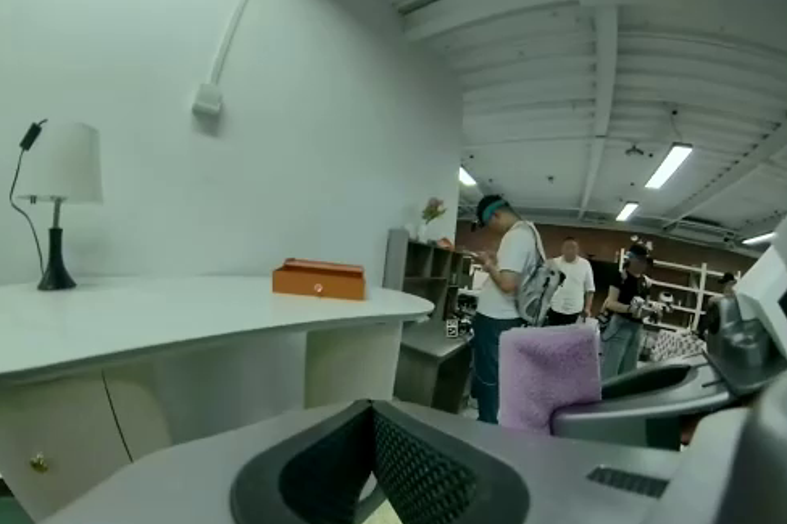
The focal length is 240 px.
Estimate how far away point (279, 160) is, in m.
0.85
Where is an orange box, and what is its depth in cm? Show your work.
Location: (321, 278)
Edges: (271, 274), (364, 283)
Apparent size = √((364 − 271)² + (283 − 274)²) = 93 px
True size ≈ 23.7 cm
Distance from the camera = focal length × true size ÷ apparent size = 240 × 23.7 ÷ 93 = 61.2 cm
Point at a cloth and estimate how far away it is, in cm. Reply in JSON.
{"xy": [549, 371], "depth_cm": 11.5}
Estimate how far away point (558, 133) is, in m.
2.16
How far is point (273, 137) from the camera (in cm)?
80.8
